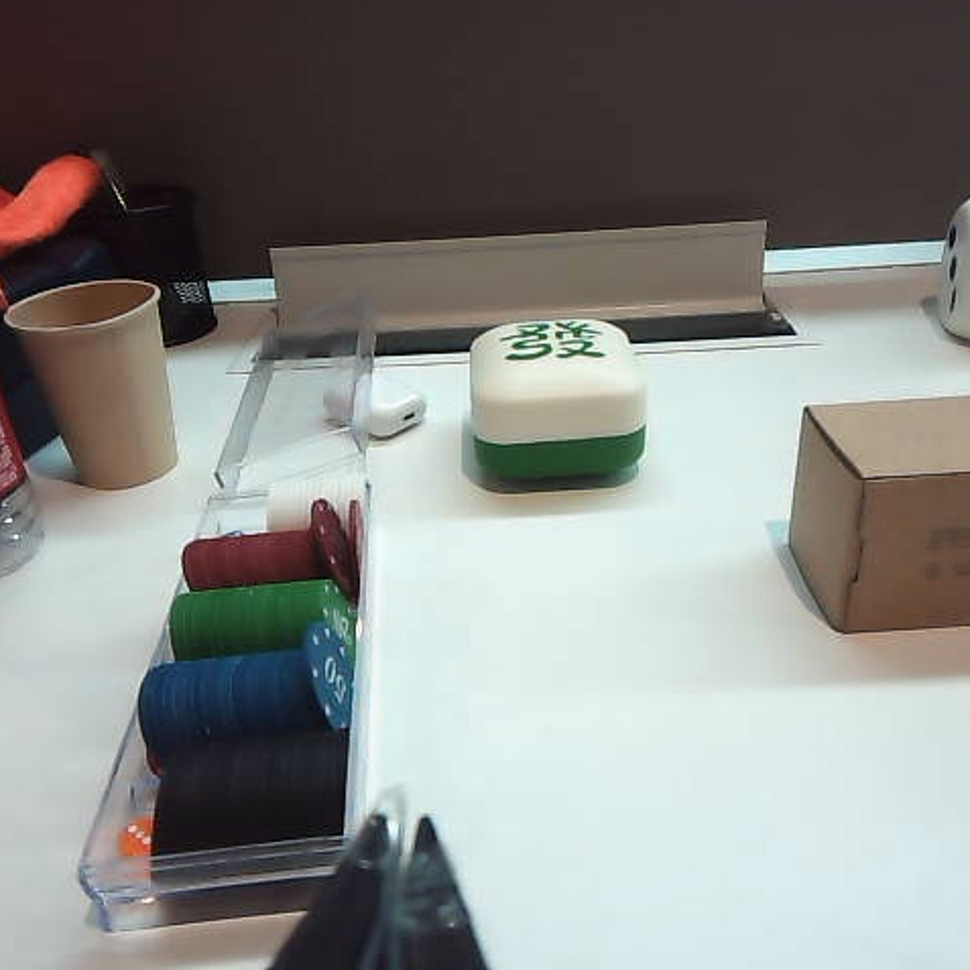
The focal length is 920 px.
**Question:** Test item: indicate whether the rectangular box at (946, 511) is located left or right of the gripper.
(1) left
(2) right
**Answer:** (2) right

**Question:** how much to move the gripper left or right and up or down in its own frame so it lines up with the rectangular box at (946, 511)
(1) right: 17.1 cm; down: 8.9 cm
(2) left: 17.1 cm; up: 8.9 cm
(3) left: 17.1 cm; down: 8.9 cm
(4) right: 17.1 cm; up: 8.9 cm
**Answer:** (1) right: 17.1 cm; down: 8.9 cm

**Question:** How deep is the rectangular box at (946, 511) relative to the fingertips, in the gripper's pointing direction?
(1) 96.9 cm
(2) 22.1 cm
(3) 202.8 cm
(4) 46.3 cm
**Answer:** (2) 22.1 cm

